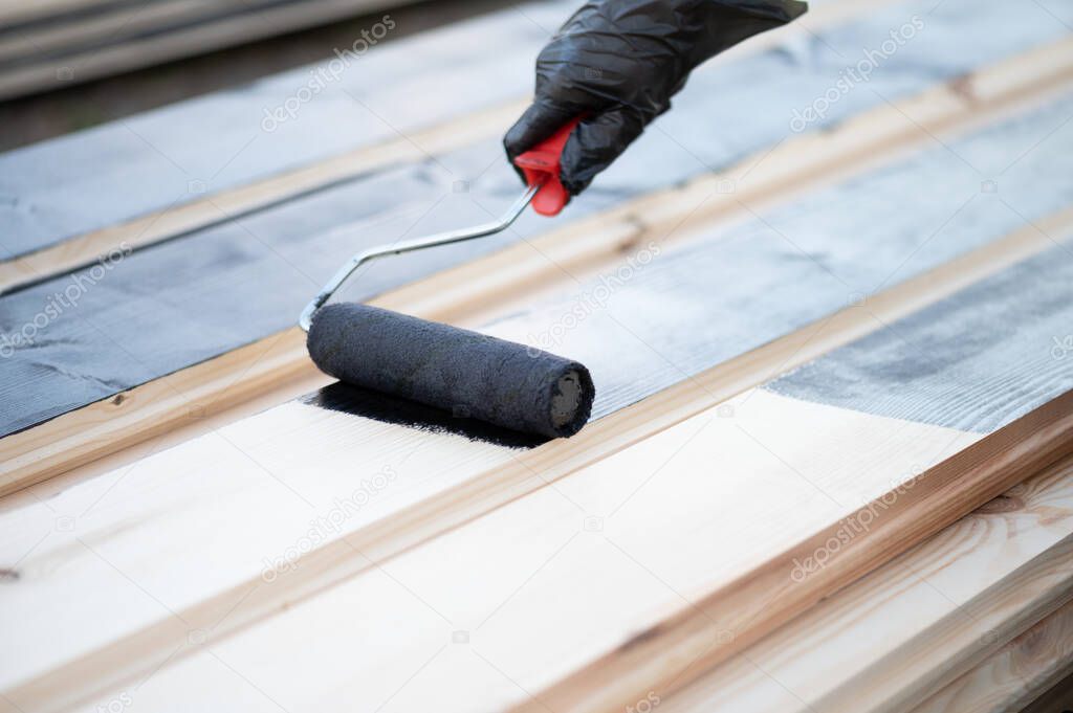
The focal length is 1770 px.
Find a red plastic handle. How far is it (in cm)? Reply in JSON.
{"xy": [547, 171], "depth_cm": 111.4}
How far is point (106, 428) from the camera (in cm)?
102.9
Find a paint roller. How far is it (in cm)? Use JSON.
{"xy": [449, 348], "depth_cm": 100.2}
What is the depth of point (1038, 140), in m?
1.355
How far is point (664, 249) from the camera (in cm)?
120.2
